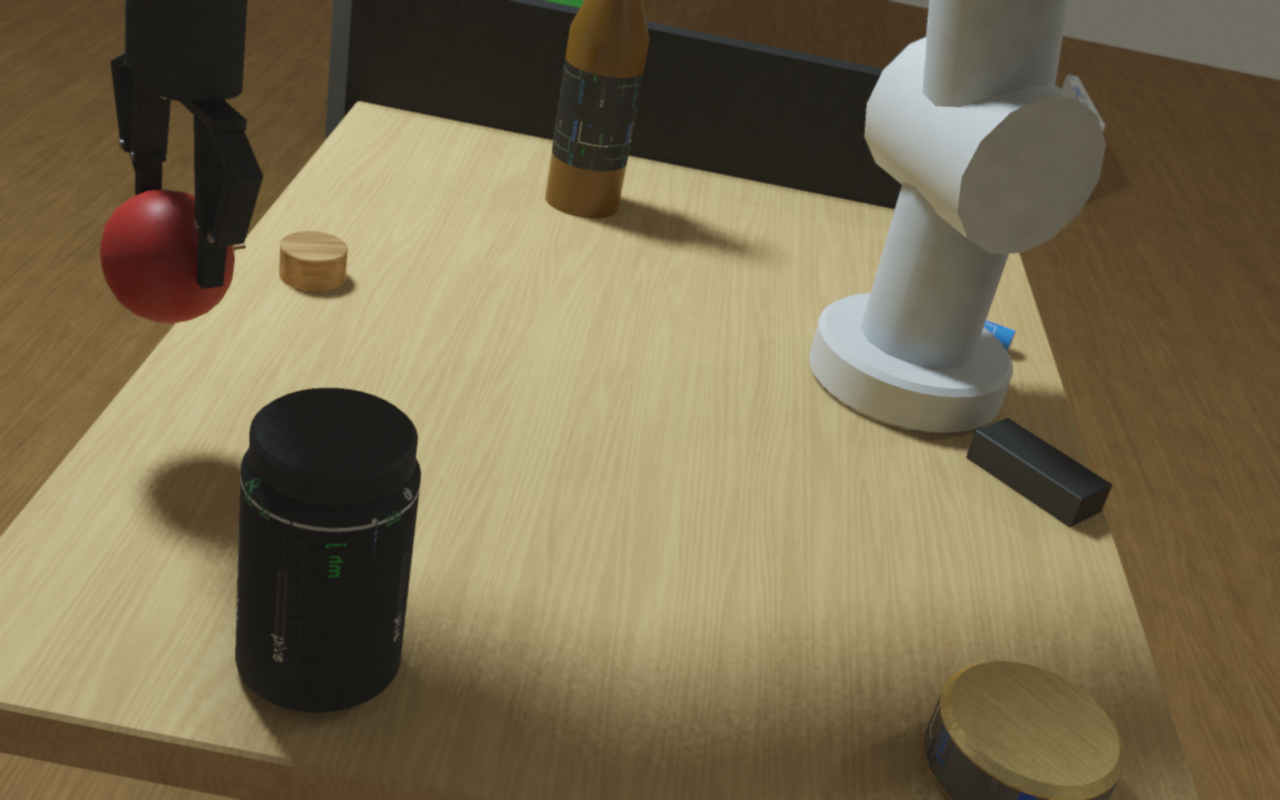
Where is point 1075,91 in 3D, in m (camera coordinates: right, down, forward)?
(1.129, -0.800, 3.619)

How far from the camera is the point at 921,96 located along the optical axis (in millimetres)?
839

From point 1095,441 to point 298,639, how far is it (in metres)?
2.19

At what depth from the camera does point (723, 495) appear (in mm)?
801

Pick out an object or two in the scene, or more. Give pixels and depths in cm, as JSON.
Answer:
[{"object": "jar", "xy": [325, 548], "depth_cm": 55.2}, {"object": "can", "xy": [1021, 737], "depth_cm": 62.0}]

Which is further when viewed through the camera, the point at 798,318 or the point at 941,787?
the point at 798,318

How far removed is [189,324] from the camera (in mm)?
857

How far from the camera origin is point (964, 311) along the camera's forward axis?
88.3 cm

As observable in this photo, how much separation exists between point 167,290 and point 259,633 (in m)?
0.19

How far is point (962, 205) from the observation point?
812 millimetres

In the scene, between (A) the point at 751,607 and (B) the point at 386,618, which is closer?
(B) the point at 386,618

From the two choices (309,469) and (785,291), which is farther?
(785,291)

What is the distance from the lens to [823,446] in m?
0.86

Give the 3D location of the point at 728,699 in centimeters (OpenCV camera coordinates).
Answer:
(4.2, 14.1, 65.9)

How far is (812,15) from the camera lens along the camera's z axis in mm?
4654

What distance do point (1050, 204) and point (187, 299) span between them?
0.50m

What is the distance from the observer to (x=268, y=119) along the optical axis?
312.6cm

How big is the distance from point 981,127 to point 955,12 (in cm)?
6.6
